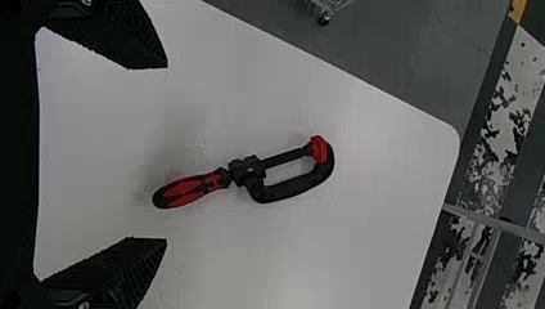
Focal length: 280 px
### Which lies at a shorter distance from the camera: point (399, 53) or point (193, 65)?
Point (193, 65)

### hey which is further back, point (310, 259) or point (54, 202)
Point (310, 259)

### Which is further into the scene, point (320, 98) or point (500, 62)?
Point (500, 62)

